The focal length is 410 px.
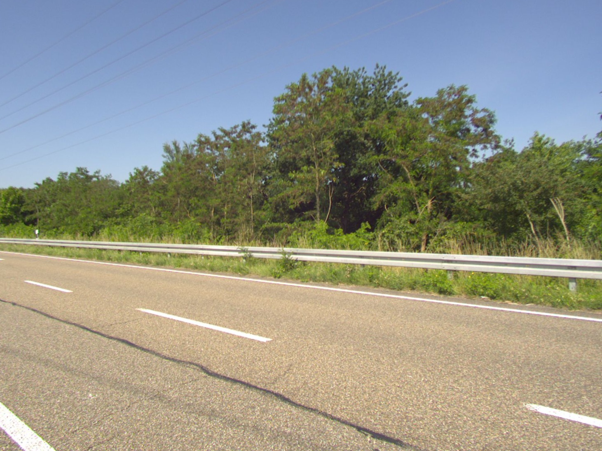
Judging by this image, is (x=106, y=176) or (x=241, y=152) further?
(x=106, y=176)

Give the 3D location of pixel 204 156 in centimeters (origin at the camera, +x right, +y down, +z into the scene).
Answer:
(-646, -444, 2680)

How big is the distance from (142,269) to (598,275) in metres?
12.1

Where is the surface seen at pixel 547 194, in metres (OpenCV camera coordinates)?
(8.17, -1.04, 14.66)

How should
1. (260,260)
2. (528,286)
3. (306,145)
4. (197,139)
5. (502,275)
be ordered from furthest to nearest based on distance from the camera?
(197,139), (306,145), (260,260), (502,275), (528,286)

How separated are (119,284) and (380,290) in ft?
21.1

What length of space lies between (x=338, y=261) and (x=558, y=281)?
4346mm

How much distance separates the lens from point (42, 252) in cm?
2127

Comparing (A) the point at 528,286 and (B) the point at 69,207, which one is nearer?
(A) the point at 528,286

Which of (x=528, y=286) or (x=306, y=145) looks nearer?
(x=528, y=286)

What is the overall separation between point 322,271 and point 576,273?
16.0 feet

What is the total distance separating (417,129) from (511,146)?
1326cm

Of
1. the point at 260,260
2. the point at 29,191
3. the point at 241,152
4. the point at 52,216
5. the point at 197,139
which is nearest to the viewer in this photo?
the point at 260,260

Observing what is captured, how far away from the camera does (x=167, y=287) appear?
9596 mm

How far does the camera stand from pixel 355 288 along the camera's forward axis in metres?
9.28

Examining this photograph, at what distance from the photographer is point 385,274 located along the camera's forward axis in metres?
9.18

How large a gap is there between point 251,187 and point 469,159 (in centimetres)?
1143

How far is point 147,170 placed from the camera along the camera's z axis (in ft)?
97.9

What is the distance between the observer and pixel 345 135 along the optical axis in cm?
2380

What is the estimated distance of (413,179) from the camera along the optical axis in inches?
881

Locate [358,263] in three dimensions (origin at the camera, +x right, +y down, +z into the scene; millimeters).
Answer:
(1317, 860, 9822)

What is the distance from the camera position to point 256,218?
2605 centimetres

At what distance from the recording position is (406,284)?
29.0 feet
